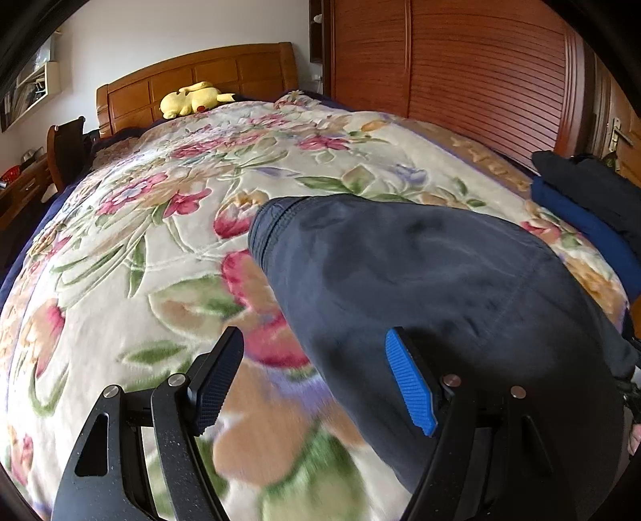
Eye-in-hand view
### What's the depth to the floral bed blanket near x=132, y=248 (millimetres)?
311

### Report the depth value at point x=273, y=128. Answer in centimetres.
78.7

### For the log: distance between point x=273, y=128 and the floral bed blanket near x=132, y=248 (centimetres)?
69.0

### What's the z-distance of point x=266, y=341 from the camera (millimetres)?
203

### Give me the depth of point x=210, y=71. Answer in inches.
45.3

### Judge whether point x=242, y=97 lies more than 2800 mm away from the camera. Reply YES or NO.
NO

